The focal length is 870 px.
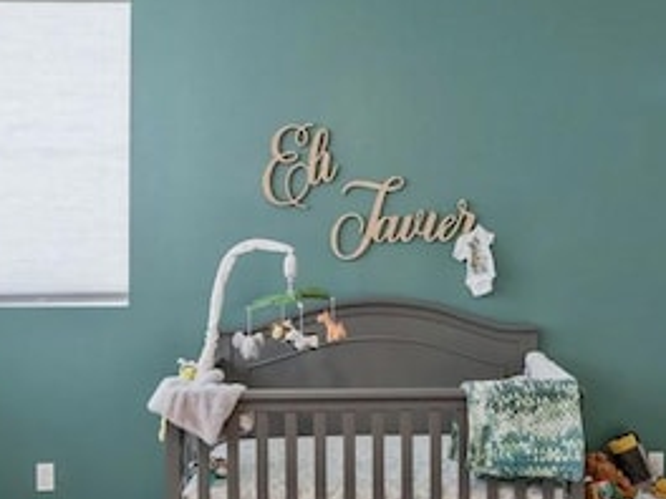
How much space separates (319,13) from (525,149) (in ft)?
3.25

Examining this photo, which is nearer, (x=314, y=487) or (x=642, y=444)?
(x=314, y=487)

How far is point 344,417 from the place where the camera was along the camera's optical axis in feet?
8.92

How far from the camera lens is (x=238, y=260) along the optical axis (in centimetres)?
356

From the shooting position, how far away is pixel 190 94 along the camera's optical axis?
11.7ft

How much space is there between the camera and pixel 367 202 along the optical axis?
351 cm

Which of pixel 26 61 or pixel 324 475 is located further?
pixel 26 61

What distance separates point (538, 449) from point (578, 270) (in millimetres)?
1063

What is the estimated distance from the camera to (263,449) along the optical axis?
8.99 ft

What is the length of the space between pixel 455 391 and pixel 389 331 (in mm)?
756

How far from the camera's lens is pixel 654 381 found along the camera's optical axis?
3.43m

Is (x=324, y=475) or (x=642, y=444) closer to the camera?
(x=324, y=475)

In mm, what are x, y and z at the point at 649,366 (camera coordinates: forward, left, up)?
(3431, -1296, -481)

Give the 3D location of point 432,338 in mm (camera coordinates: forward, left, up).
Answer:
(3447, -404, -355)

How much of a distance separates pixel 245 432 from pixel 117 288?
1113 millimetres

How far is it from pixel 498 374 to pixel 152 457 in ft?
4.60

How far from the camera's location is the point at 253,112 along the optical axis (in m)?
3.54

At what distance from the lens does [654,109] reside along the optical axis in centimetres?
341

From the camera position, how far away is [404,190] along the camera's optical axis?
3.50m

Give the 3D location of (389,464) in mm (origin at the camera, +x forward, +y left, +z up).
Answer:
(3034, -206, -745)

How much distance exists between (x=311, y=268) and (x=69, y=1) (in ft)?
4.64
